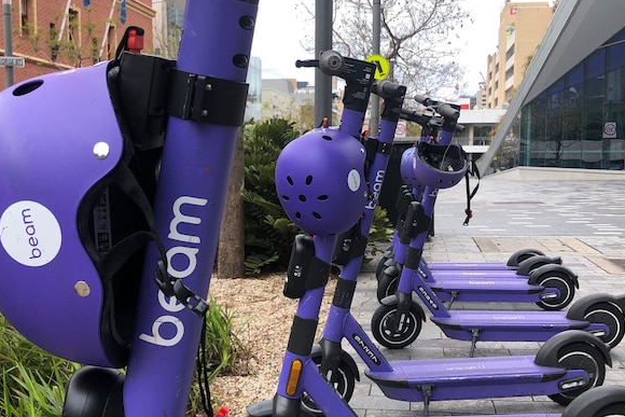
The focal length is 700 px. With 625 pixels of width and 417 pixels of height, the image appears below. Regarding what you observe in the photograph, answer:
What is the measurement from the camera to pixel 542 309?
21.2 ft

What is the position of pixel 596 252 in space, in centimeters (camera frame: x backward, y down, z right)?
(-983, 62, 397)

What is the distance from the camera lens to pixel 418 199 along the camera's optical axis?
19.9 ft

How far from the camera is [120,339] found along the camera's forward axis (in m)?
1.24

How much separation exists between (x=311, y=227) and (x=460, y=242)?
8.52 meters

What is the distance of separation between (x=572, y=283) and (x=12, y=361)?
15.9 ft

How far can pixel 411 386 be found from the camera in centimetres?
386

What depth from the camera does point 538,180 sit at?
34.5 meters

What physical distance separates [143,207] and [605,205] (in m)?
18.5

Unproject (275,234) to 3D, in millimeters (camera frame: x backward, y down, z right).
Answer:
(-7686, 284, -406)

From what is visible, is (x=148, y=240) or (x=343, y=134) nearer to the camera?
(x=148, y=240)

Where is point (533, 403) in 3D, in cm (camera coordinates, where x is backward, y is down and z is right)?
(-414, 116, 131)

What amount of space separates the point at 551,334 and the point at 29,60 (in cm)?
3011

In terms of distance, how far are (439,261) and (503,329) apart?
3.93m

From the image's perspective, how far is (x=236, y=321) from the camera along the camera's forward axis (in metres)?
5.61

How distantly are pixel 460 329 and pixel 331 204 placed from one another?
2799 millimetres

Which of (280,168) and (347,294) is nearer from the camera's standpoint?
(280,168)

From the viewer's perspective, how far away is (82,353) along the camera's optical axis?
3.94ft

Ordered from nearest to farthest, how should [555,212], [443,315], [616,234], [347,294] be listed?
[347,294] < [443,315] < [616,234] < [555,212]

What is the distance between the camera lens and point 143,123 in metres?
1.22

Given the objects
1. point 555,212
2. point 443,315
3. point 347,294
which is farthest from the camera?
point 555,212

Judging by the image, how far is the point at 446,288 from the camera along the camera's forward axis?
20.6ft
